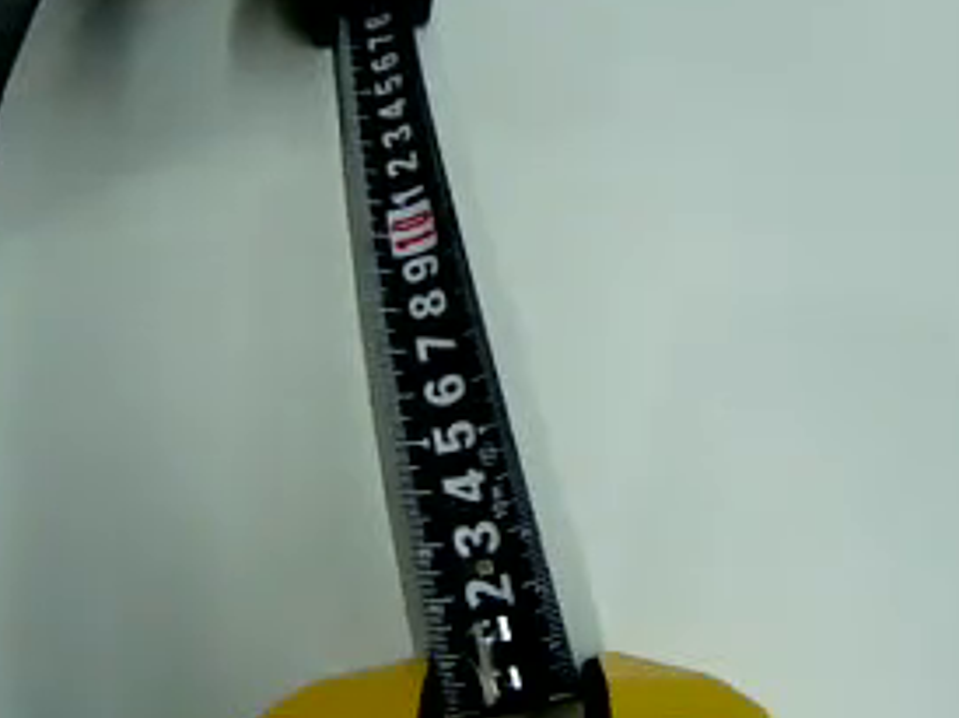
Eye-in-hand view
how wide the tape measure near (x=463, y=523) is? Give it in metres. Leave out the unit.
0.023
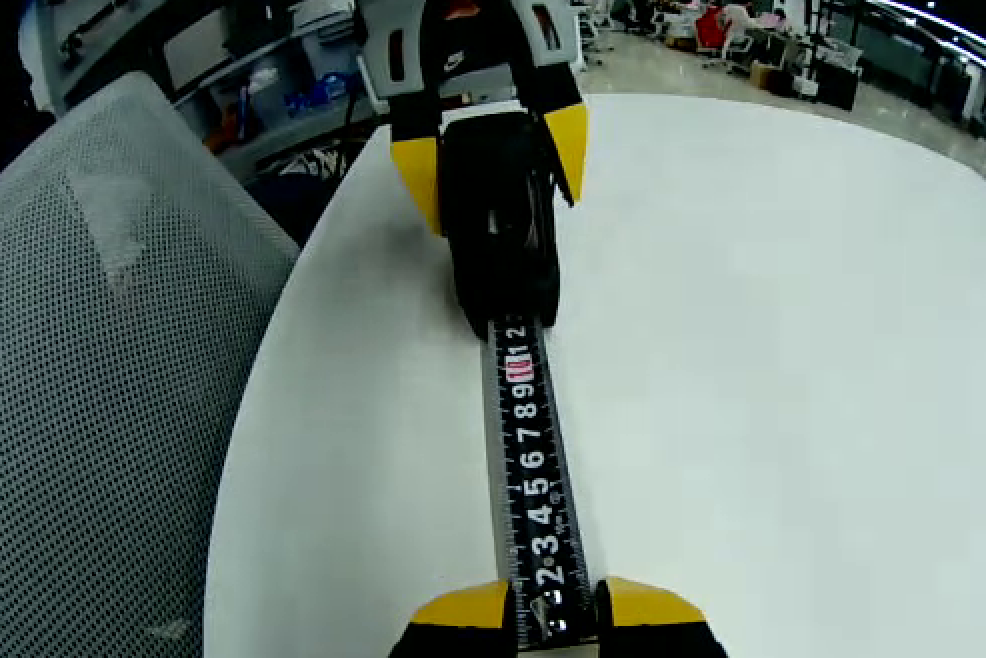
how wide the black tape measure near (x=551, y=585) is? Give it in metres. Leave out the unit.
0.021
